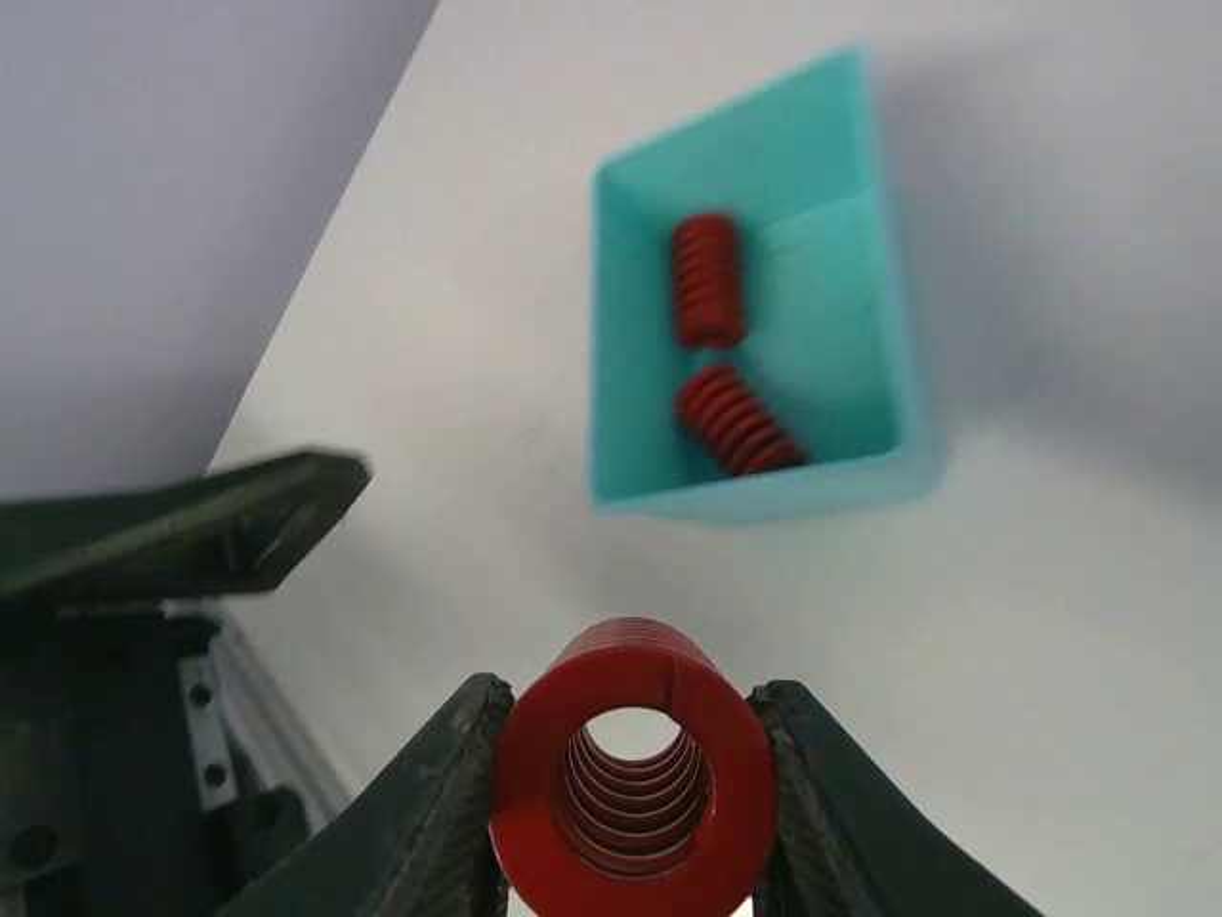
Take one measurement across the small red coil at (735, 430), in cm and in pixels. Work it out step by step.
True size ≈ 2.7 cm
Endpoints: (711, 451), (765, 405)
Size in the image = √((765 − 711)² + (451 − 405)²) = 71 px
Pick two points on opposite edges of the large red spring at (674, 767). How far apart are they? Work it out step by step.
True size ≈ 2.5 cm
Endpoints: (497, 767), (772, 767)
Size in the image = 772 − 497 = 275 px
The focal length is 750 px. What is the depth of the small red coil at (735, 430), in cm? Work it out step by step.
Distance = focal length × true size ÷ size in the image = 750 × 2.7 ÷ 71 = 28.5 cm
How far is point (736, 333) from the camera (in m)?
0.30
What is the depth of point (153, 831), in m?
0.15
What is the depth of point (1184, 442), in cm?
22.5
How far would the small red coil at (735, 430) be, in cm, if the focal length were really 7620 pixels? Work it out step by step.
Distance = focal length × true size ÷ size in the image = 7620 × 2.7 ÷ 71 = 289.8 cm
